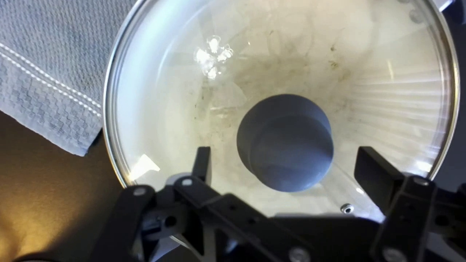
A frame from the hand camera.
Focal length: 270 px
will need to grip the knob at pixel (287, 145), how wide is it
2.5 inches, roughly.

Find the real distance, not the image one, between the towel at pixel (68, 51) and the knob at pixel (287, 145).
Looks like 9.1 inches.

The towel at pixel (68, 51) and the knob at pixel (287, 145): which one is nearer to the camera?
The knob is closer to the camera.

